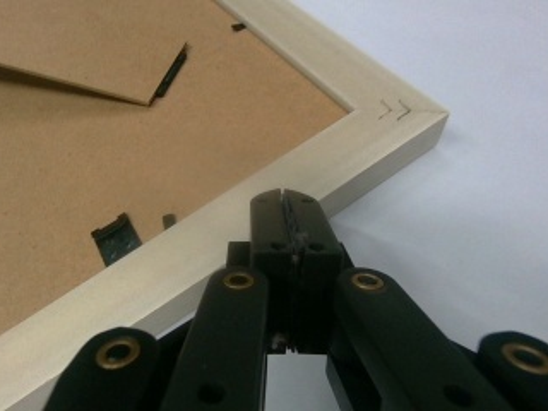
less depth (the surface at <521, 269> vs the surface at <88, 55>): the surface at <521, 269>
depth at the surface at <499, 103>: 15.9 cm
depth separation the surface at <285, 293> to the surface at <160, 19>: 10.7 cm
